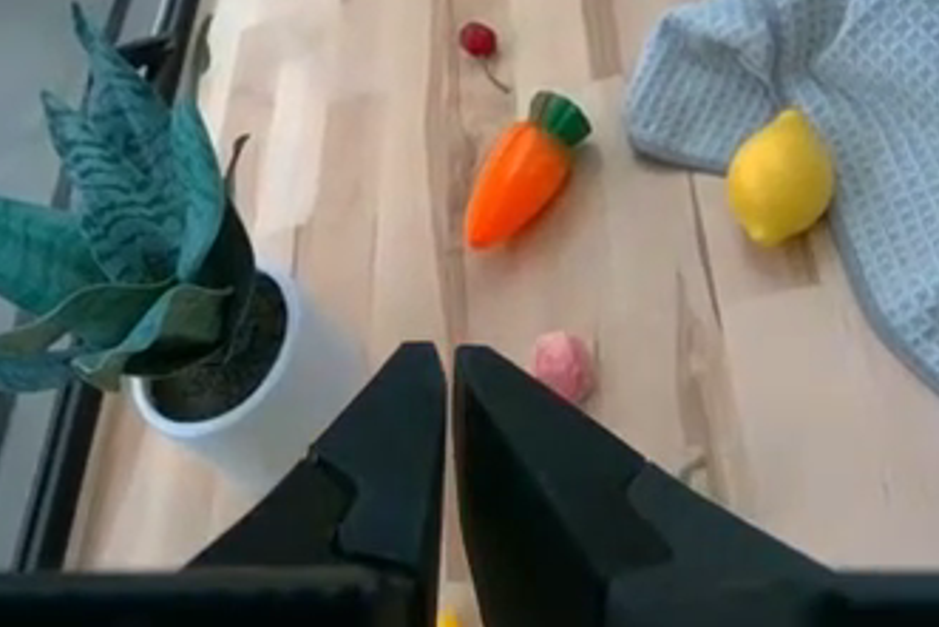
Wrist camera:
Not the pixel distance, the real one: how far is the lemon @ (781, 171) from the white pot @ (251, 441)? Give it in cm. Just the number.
27.0
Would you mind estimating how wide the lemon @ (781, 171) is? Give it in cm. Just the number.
5.0
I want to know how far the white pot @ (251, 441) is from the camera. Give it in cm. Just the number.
43.9
